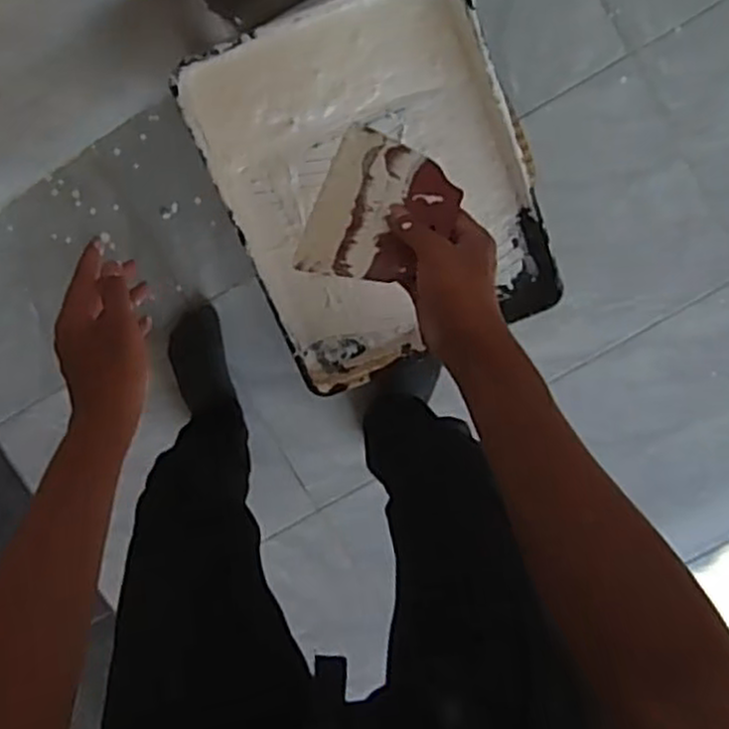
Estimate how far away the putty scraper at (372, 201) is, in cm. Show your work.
Opposite edges: (379, 131), (319, 275)
True size ≈ 11.9 cm
Size in the image = √((379 - 319)² + (275 - 131)²) = 156 px
Focal length ≈ 760 px
Depth = focal length · true size / size in the image = 760 · 11.9 / 156 = 58.0 cm
